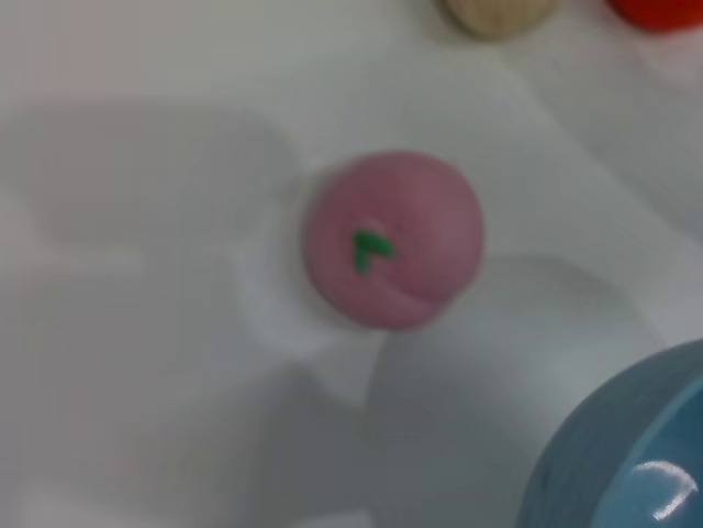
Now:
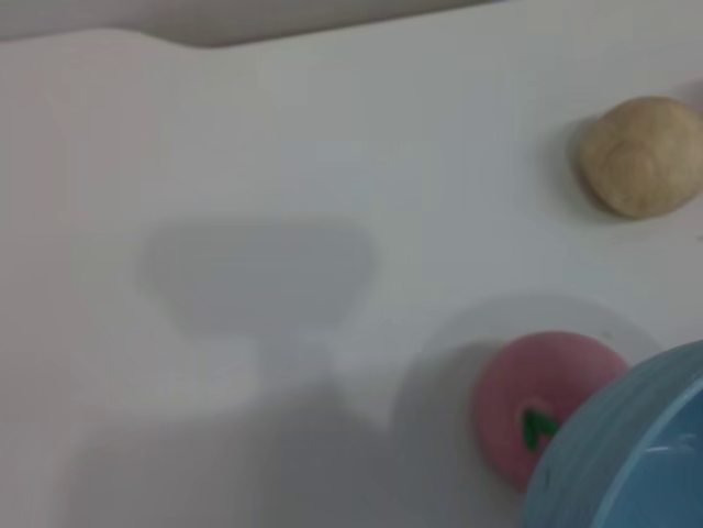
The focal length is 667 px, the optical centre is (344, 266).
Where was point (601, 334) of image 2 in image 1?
[449, 164]
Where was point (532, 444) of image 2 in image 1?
[363, 270]
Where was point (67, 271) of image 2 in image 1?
out of view
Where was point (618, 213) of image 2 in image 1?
[475, 33]
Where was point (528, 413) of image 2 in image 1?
[359, 235]
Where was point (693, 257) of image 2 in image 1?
[550, 85]
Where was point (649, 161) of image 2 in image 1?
out of view
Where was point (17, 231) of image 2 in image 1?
out of view
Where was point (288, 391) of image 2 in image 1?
[88, 223]
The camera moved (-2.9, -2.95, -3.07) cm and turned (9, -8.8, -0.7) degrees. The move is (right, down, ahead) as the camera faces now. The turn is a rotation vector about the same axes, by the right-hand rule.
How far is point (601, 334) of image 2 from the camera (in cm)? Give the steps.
Same point in image 1: (449, 164)
Lens distortion: small
Corrected for the turn = (449, 164) rotated by (-9, 8.8, 0.7) degrees = (556, 270)
Shift in y = 270 - 334 = -64 px
Pixels from centre = 270 - 266 = 4 px
Depth = (focal length * move down - pixels from centre * move ahead) / shift = (667 * (-2.95) - 4 * (-3.07)) / (-64) = (-1967.65 - (-12.28)) / (-64) = -1955.37 / (-64) = 30.6 cm
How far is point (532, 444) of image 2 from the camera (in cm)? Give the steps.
Same point in image 1: (363, 270)
Lens distortion: small
Corrected for the turn = (363, 270) rotated by (-9, 8.8, 0.7) degrees = (467, 378)
Shift in y = 378 - 444 = -66 px
Pixels from centre = 378 - 266 = 112 px
Depth = (focal length * move down - pixels from centre * move ahead) / shift = (667 * (-2.95) - 112 * (-3.07)) / (-66) = (-1967.65 - (-343.84)) / (-66) = -1623.81 / (-66) = 24.6 cm
